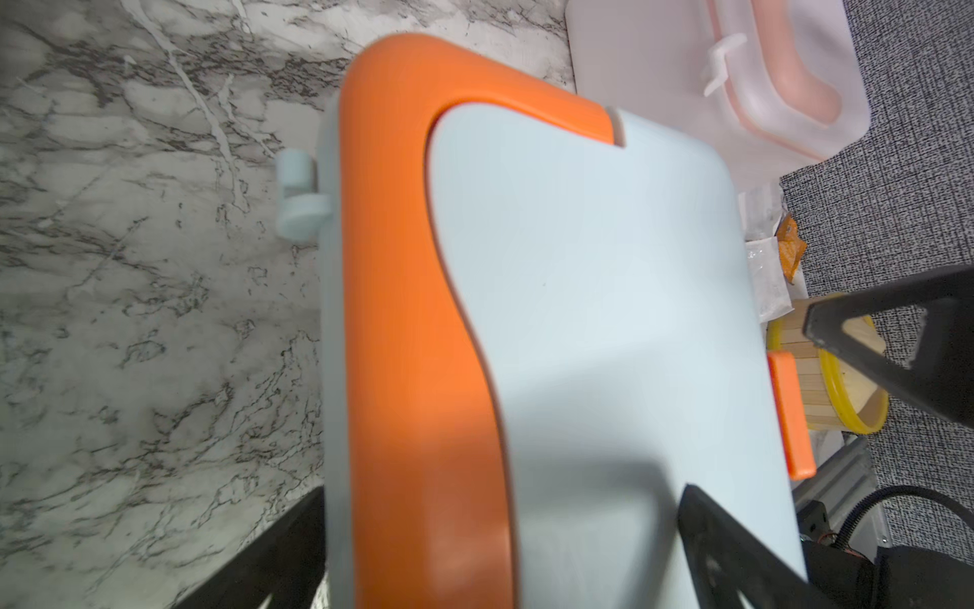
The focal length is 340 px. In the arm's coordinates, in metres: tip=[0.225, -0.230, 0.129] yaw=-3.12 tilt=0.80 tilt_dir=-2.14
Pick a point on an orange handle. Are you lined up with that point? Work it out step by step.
Orange handle: at (796, 440)
Where the gripper would land, going straight down: (497, 502)
Gap right in the picture: about 0.112 m
Gap up in the picture: about 0.010 m
Picture right, in the arm's axes = (cos(yaw), sin(yaw)) = (cos(-3.12), sin(-3.12)) = (-1.000, -0.022)
Picture up, in the arm's axes = (-sin(yaw), cos(yaw)) = (0.022, -1.000)
Move = gap right * picture right + gap up * picture up = 0.112 * (-1.000, -0.022) + 0.010 * (0.022, -1.000) = (-0.112, -0.012) m
Goal = tip + move = (0.225, -0.230) + (-0.112, -0.012) = (0.113, -0.242) m
Distance to move = sqrt((-0.112)^2 + (-0.012)^2) = 0.113 m
Lined up (within 0.02 m)? 0.113 >= 0.02, so no
